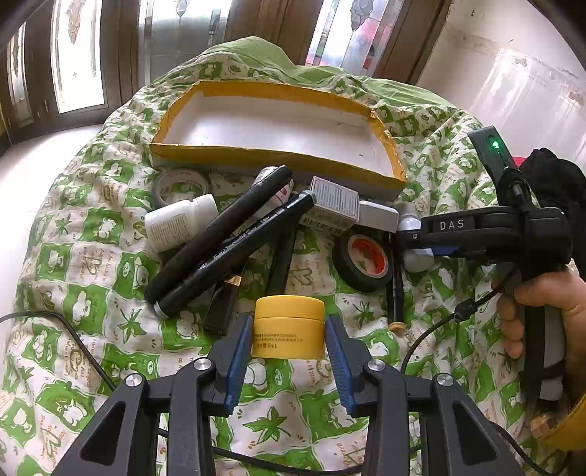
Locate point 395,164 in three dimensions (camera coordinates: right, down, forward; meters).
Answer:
(0.135, -0.100, 0.281)

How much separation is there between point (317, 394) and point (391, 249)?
0.156 m

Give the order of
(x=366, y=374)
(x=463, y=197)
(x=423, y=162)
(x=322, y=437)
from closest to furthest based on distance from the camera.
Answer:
(x=366, y=374) < (x=322, y=437) < (x=463, y=197) < (x=423, y=162)

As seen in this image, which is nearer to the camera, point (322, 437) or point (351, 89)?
point (322, 437)

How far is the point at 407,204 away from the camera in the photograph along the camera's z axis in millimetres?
282

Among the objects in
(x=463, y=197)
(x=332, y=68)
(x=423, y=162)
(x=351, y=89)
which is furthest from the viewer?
(x=332, y=68)

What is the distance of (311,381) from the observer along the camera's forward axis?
0.460 feet

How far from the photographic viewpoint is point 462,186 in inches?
9.91

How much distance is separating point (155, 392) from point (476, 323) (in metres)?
0.268

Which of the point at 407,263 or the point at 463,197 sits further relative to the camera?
the point at 463,197

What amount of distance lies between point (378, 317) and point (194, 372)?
16.5 cm

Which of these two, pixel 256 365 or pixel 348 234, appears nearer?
pixel 256 365

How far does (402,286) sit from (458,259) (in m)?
0.089

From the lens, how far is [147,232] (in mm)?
149

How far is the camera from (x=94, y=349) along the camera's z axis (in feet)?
0.321

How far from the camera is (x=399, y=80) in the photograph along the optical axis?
0.962 meters

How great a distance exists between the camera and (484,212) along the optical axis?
0.121 metres

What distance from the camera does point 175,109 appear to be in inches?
9.48

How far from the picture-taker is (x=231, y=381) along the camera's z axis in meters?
0.066

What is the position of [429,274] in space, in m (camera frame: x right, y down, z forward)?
(0.146, 0.036, 0.218)

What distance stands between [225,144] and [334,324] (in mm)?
251

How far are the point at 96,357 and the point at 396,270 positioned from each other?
0.256 m

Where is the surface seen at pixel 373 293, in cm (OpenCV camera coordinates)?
(7.1, 4.8, 19.5)
